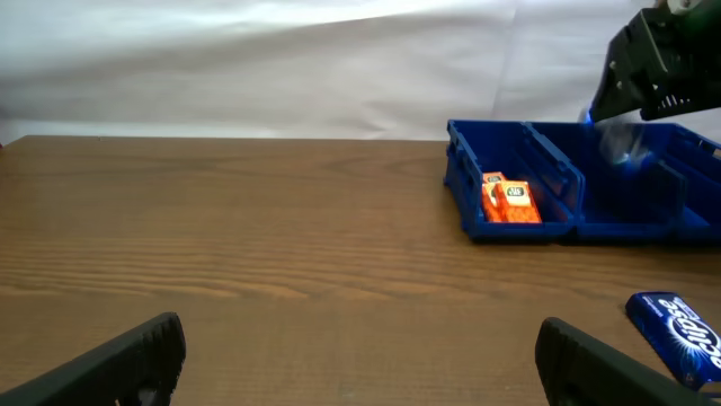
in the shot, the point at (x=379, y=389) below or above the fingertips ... below
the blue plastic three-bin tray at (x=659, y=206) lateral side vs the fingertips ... right
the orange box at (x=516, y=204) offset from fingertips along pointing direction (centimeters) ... 28.2
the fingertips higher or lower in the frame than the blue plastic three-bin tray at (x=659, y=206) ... lower
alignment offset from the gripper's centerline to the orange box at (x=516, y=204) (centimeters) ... 15.4 right, 9.7 down
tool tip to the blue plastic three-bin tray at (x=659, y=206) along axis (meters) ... 0.275
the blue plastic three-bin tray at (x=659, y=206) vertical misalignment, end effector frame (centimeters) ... 9.2 down
